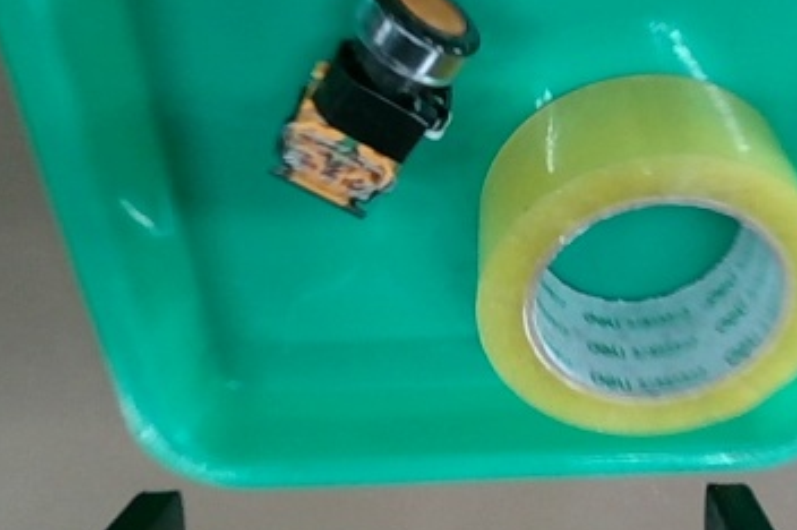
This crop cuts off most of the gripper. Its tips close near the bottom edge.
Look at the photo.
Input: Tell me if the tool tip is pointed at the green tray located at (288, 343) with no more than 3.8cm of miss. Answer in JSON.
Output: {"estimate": false}
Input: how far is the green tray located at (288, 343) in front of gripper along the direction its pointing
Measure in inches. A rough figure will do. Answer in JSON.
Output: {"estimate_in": 7}
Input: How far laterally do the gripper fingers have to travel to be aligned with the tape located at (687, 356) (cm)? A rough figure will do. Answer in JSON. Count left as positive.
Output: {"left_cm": -7}
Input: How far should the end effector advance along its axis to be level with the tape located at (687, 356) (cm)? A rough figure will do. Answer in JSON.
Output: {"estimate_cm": 14}
